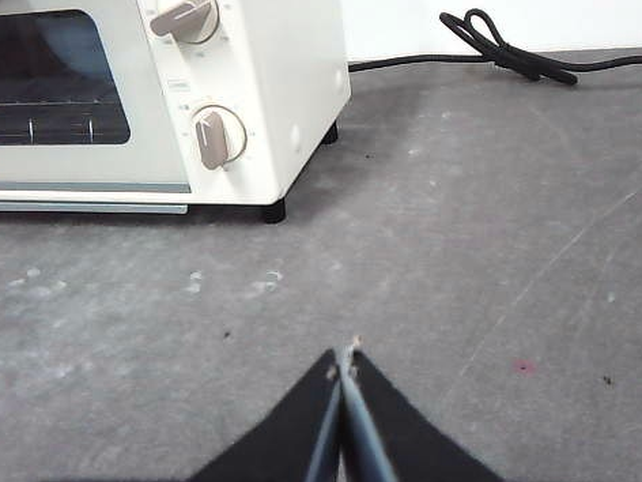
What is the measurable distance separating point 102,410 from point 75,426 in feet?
0.045

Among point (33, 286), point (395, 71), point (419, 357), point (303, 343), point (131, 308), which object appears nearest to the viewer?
point (419, 357)

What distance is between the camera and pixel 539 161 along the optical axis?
47.2 centimetres

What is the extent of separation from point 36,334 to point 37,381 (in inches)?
1.77

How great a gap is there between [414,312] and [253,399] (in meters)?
0.100

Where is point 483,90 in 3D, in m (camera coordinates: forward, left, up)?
(0.617, -0.164, 0.152)

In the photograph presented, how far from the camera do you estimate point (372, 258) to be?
1.274 ft

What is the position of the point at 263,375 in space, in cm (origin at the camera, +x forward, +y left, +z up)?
(31.1, 2.9, -6.8)

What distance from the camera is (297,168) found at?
0.439 metres

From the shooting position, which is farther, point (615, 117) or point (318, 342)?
point (615, 117)

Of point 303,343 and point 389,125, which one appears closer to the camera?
point 303,343

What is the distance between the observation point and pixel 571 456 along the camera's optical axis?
24.5 centimetres

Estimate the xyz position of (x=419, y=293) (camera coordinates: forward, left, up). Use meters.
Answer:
(0.350, -0.057, -0.030)

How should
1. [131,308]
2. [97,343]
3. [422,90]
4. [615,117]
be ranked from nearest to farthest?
[97,343], [131,308], [615,117], [422,90]

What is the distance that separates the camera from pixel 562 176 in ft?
1.460

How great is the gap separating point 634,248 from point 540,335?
0.100 m

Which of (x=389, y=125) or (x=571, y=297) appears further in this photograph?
(x=389, y=125)

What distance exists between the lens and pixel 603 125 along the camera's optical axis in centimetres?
51.0

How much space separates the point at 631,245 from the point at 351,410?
1.023 feet

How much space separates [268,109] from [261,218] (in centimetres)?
9.3

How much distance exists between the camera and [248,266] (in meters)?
0.399

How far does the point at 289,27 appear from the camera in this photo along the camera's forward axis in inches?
16.24

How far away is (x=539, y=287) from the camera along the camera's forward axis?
13.35 inches
